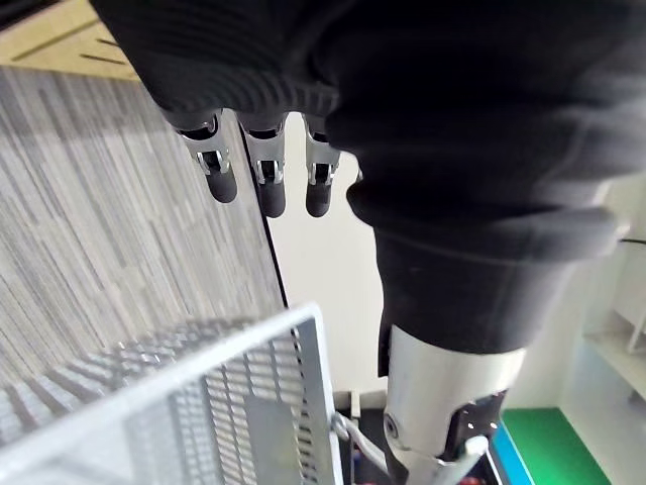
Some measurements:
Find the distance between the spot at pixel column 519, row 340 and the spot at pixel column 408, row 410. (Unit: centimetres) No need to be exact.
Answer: ~4 cm
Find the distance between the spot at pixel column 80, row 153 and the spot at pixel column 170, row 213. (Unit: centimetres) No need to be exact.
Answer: ~32 cm
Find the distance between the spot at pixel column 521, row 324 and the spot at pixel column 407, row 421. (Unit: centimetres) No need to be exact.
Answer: ~4 cm
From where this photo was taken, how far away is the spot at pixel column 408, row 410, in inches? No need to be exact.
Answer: Roughly 3 in.
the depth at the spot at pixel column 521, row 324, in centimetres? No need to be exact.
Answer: Its depth is about 6 cm.
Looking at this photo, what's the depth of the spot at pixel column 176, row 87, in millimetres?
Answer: Depth: 72 mm.
